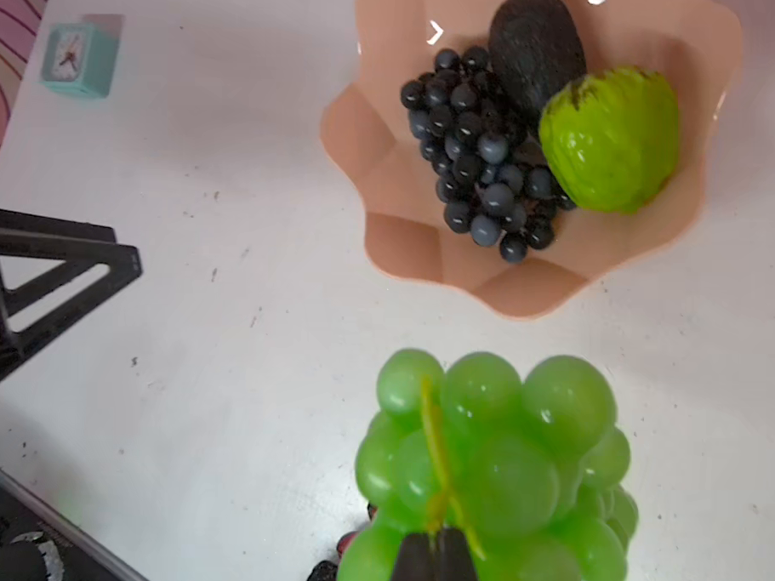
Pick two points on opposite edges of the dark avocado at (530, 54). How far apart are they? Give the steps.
Physical span ≈ 5.4 cm
Edges: (499, 78), (574, 22)
Span in pixels = √((574 − 499)² + (78 − 22)²) = 94 px
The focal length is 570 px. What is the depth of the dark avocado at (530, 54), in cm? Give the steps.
Distance from the camera = focal length × physical span ÷ span in pixels = 570 × 5.4 ÷ 94 = 32.7 cm
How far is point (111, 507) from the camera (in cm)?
49.0
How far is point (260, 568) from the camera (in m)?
0.43
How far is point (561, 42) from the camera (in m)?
0.34
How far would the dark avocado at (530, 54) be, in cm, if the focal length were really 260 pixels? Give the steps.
Distance from the camera = focal length × physical span ÷ span in pixels = 260 × 5.4 ÷ 94 = 14.9 cm
